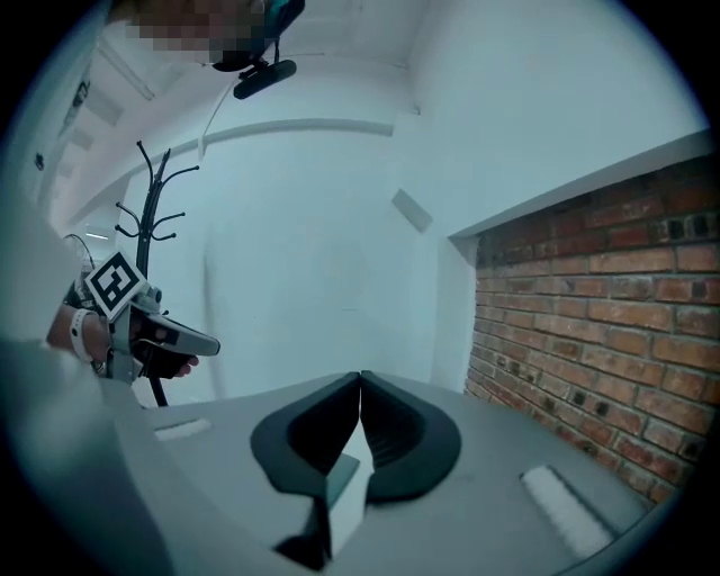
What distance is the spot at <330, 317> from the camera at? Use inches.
31.6 in.
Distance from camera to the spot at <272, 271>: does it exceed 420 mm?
Yes.
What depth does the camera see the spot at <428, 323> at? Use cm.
75.0 cm.
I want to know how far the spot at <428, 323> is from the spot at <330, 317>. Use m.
0.465 m.
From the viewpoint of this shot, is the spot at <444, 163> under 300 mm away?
No.
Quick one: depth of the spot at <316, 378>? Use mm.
787 mm.
